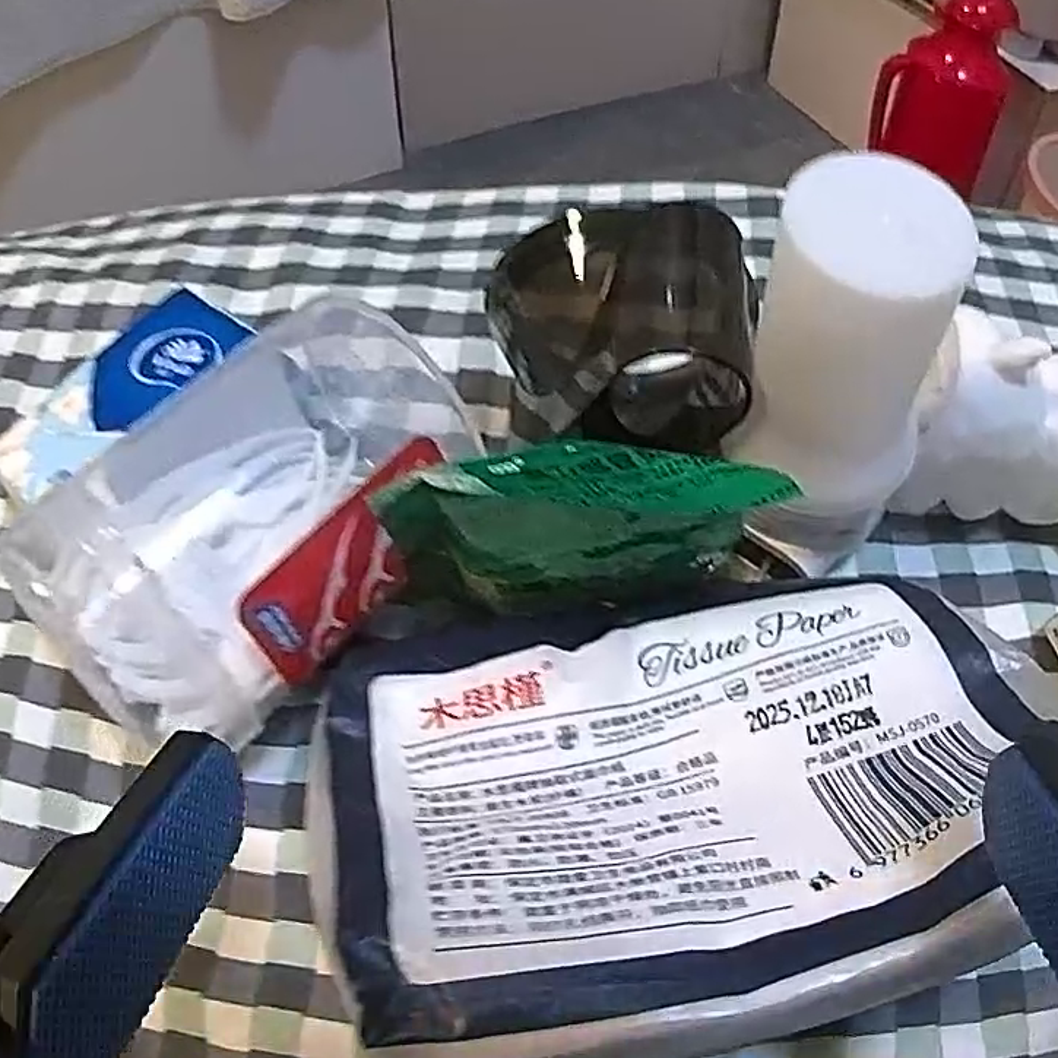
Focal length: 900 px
Query: Measuring in pixels up from the bottom edge of the photo, is the white cylinder at pixel x=877, y=247 at a greater height than the green sachet at pixel x=560, y=523?
a. no
b. yes
Result: b.
Query: Which of the two gets the larger horizontal pixel coordinate, the white cylinder at pixel x=877, y=247 or the green sachet at pixel x=560, y=523?
a. the white cylinder
b. the green sachet
Result: a.
